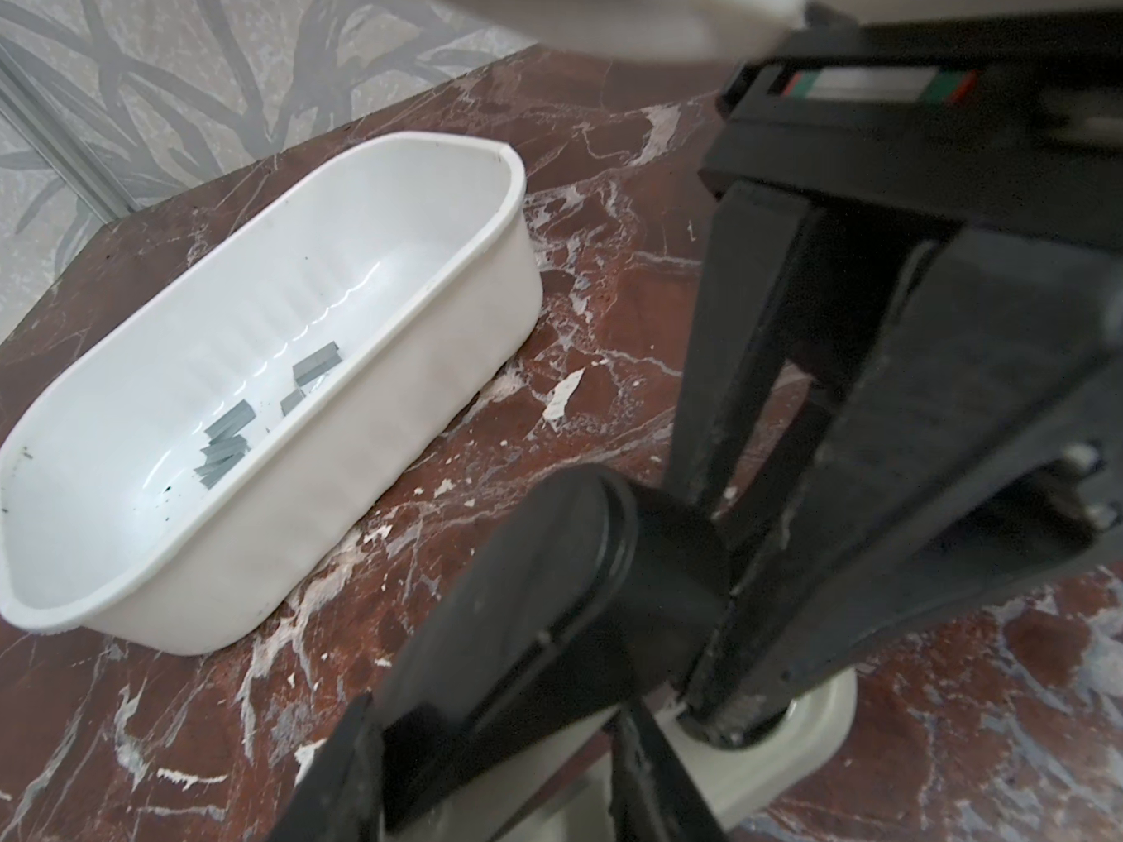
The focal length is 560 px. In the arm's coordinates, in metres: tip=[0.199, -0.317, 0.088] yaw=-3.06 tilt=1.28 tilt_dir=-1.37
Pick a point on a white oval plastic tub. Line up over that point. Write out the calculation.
White oval plastic tub: at (383, 260)
Spot straight below the gripper: (495, 730)
Error right in the picture ≈ -0.091 m
Error up in the picture ≈ 0.270 m
Picture right, in the arm's axes = (cos(yaw), sin(yaw)) = (cos(-3.06), sin(-3.06)) = (-0.997, -0.082)
Picture up, in the arm's axes = (-sin(yaw), cos(yaw)) = (0.082, -0.997)
Move = error right × picture right + error up × picture up = -0.091 × (-0.997, -0.082) + 0.270 × (0.082, -0.997) = (0.113, -0.262) m
New position = tip + move = (0.199, -0.317) + (0.113, -0.262) = (0.312, -0.579) m
Distance to move = √(0.113² + (-0.262)²) = 0.285 m
Lined up before the move (within 0.02 m)? 0.285 ≥ 0.02, so no
